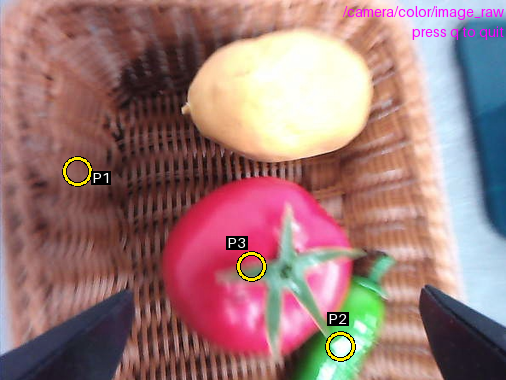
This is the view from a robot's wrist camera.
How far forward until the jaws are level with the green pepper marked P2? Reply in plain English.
5.3 cm along the approach axis.
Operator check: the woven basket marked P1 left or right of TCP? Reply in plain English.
Left for the woven basket marked P1.
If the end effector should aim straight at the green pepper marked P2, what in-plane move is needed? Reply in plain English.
Go 3.0 cm right and 6.3 cm down.
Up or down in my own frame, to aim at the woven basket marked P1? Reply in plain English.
The answer is up.
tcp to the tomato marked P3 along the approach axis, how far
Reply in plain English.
2.6 cm ahead.
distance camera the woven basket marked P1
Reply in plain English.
18.5 cm from the camera.
